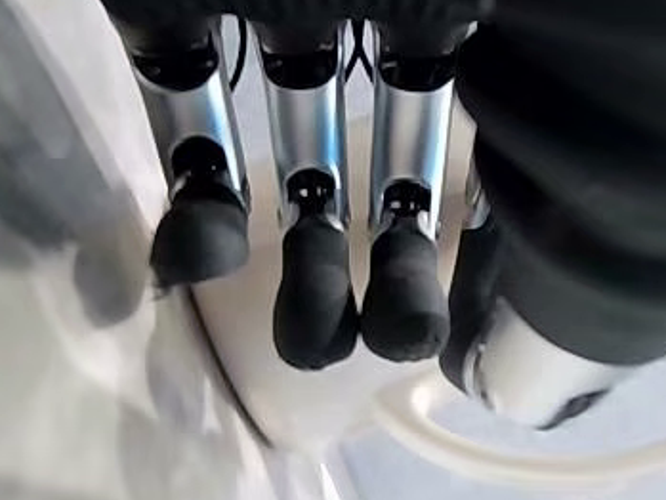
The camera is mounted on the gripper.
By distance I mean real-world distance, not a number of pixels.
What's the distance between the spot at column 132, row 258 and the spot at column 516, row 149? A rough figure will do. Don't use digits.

Nine centimetres

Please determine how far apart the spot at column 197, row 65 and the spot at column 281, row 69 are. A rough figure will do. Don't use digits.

Two centimetres

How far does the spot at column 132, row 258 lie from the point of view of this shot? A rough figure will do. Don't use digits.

Thirteen centimetres

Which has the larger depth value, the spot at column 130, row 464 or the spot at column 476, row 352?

The spot at column 476, row 352

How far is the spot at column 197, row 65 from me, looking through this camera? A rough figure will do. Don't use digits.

Eleven centimetres

